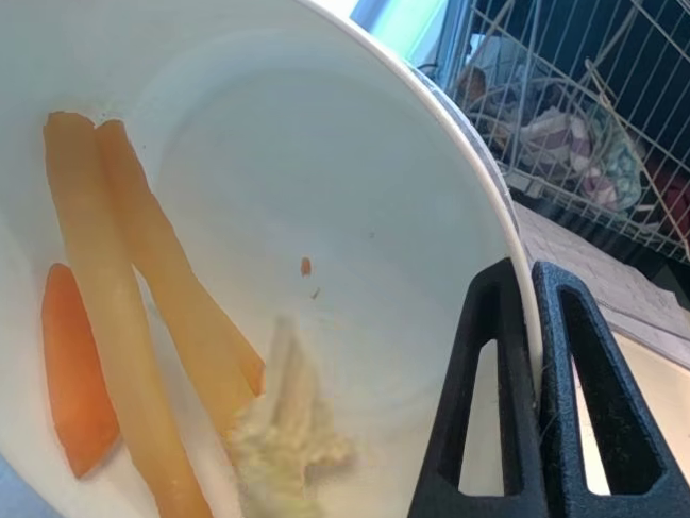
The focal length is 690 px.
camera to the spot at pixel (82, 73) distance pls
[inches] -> Roughly 6.4 in from the viewpoint.
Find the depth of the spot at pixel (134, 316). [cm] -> Maybe 16.9 cm.
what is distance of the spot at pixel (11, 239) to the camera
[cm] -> Around 17.4 cm.
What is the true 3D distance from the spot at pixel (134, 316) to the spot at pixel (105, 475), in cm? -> About 4.0 cm.
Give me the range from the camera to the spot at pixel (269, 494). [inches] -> Approximately 6.5 in.
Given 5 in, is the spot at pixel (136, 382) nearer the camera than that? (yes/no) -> no
